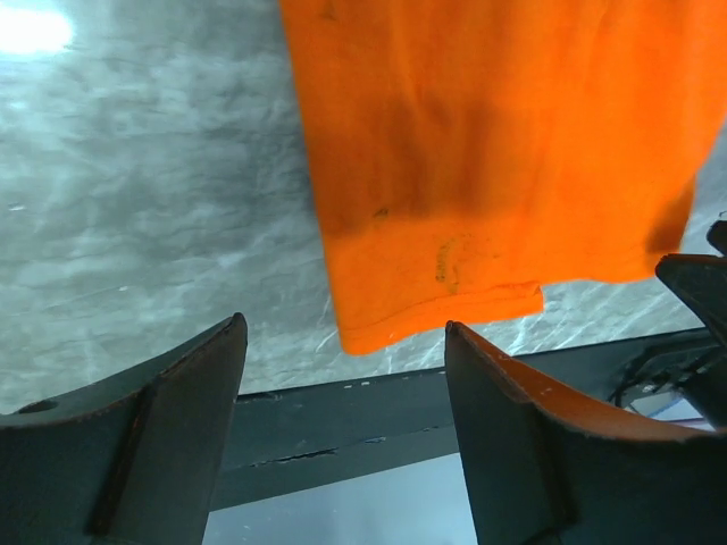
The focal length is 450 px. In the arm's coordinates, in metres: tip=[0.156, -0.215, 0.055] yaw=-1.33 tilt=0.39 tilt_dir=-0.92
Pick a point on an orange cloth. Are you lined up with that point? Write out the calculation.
Orange cloth: at (506, 148)
Where the gripper would land: (307, 245)
Gap right in the image ≈ 0.081 m
Gap up in the image ≈ 0.034 m
Image right, in the arm's axes = (cos(yaw), sin(yaw)) = (cos(-1.33), sin(-1.33)) = (0.238, -0.971)
Image up, in the arm's axes = (-sin(yaw), cos(yaw)) = (0.971, 0.238)
Move = gap right × image right + gap up × image up = 0.081 × (0.238, -0.971) + 0.034 × (0.971, 0.238) = (0.052, -0.071) m
Goal = tip + move = (0.156, -0.215) + (0.052, -0.071) = (0.208, -0.286) m
Length of the move = √(0.052² + (-0.071)²) = 0.088 m
Lined up (within 0.02 m)? 0.088 ≥ 0.02, so no
